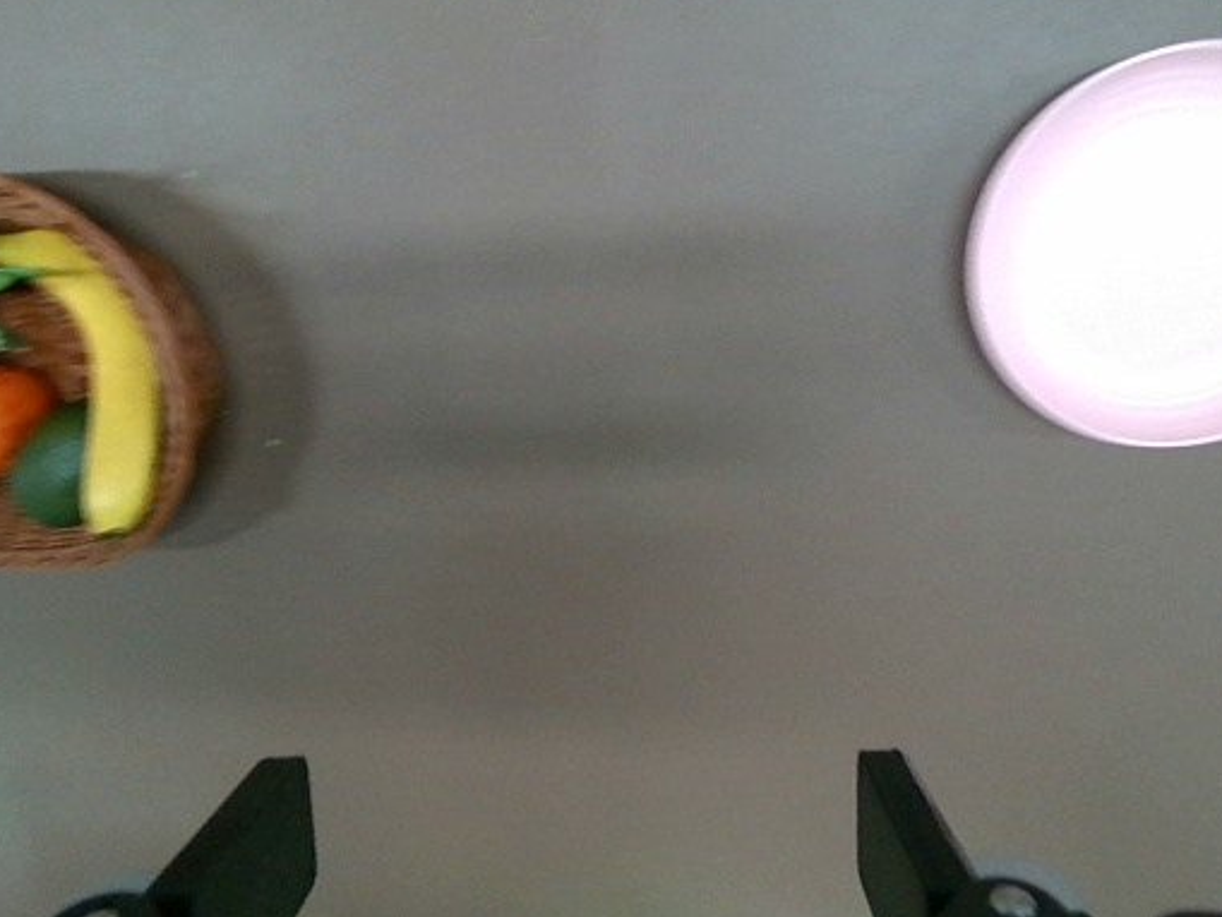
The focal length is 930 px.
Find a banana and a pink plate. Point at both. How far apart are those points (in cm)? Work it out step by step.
Banana: pixel (109, 392), depth ≈ 52.4 cm
Pink plate: pixel (1187, 241), depth ≈ 46.3 cm
Gap in the image plane ≈ 58.1 cm
Depth gap = 52.4 - 46.3 = 6.1 cm
Total distance = √(gap in the image plane² + depth gap²) = √(58.1² + 6.1²) = 58.4 cm
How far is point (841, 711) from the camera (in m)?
0.586
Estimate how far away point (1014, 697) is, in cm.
56.2
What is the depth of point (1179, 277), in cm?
46.8
